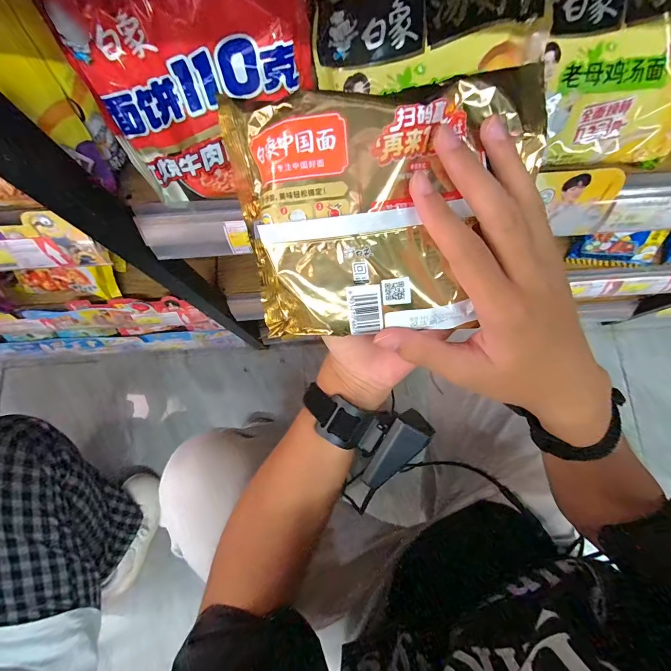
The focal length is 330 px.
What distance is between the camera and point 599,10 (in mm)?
248

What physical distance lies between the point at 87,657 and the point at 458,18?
34.73 inches

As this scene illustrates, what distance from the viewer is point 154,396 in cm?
85.7

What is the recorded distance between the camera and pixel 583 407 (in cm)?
21.6

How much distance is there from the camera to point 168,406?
85.8cm

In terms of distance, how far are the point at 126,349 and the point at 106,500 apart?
0.32 m

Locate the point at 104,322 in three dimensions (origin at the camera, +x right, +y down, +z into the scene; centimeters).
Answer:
(-39.0, -2.2, 56.0)

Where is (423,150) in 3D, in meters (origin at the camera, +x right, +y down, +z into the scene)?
(0.046, -0.097, 0.174)

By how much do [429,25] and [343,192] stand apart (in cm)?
17.1

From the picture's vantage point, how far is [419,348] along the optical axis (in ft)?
0.68

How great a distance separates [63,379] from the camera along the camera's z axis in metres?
0.89

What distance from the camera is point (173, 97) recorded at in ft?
0.77

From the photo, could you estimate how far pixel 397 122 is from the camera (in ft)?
0.54

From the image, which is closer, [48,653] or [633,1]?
[633,1]

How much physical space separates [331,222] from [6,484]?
622mm

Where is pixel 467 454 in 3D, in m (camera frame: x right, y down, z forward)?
(0.195, 0.176, 0.489)

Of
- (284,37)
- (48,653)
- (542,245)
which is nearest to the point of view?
(542,245)

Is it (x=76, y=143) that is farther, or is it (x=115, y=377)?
(x=115, y=377)

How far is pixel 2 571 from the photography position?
0.46 metres

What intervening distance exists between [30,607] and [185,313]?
0.47m

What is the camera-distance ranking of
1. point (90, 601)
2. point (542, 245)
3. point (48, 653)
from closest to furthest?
point (542, 245) < point (48, 653) < point (90, 601)

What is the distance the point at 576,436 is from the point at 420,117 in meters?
0.23

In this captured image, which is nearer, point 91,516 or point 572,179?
point 572,179
